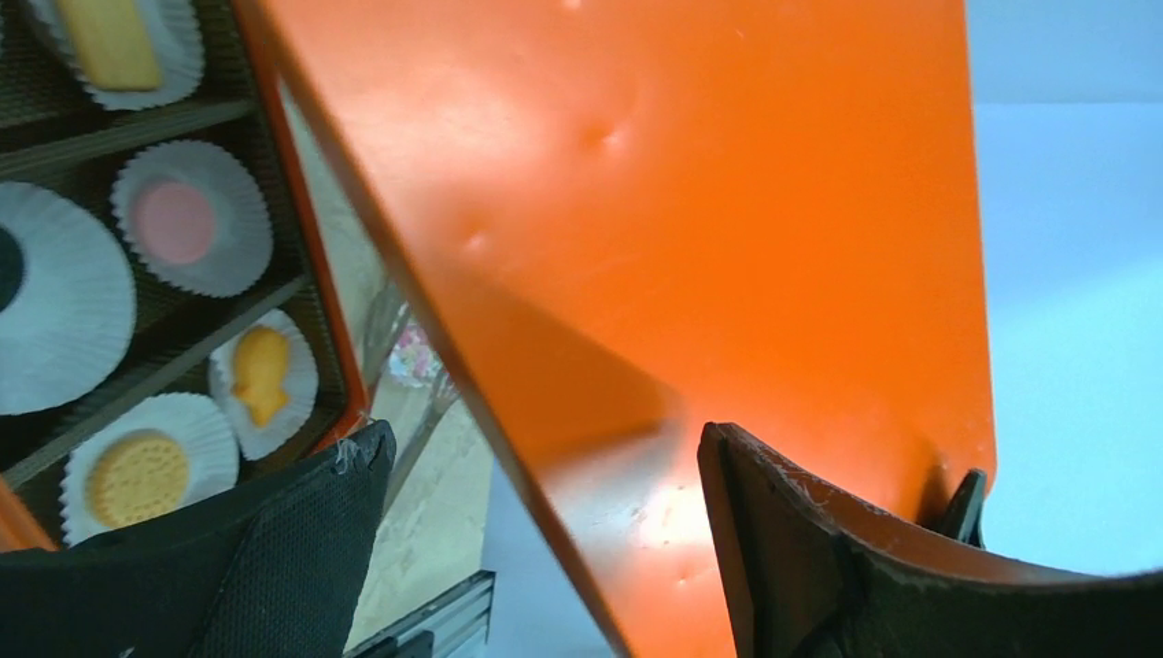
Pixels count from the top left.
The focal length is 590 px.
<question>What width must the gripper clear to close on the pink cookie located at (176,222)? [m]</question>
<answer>Somewhere near 0.043 m.</answer>
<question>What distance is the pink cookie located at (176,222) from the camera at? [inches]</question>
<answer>Maybe 12.3 in.</answer>
